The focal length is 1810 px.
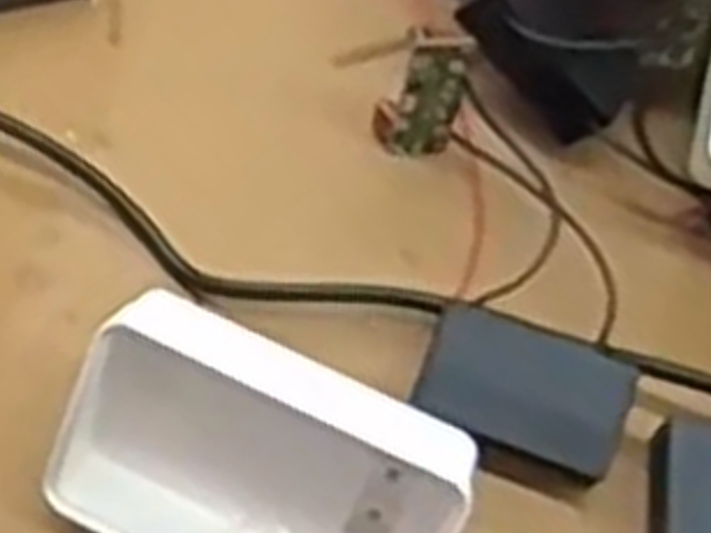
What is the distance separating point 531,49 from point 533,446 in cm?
10.3

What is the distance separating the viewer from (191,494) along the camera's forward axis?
43.5 centimetres

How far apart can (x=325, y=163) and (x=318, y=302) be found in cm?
4.1

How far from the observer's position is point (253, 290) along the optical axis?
46.6cm

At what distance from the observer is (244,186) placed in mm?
480

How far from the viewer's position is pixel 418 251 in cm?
48.2

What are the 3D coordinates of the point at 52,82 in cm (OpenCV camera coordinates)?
(-8.2, -5.0, 48.7)

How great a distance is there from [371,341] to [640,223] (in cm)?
8.2

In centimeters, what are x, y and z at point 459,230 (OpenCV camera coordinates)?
(2.7, -1.0, 48.5)

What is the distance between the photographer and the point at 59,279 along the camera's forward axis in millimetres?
463

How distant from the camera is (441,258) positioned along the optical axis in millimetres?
482

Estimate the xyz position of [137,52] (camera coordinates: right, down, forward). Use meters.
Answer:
(-0.059, -0.059, 0.495)

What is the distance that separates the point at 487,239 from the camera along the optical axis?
485mm

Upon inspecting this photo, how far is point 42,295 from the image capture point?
0.46 m

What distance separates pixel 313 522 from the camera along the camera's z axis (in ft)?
1.43
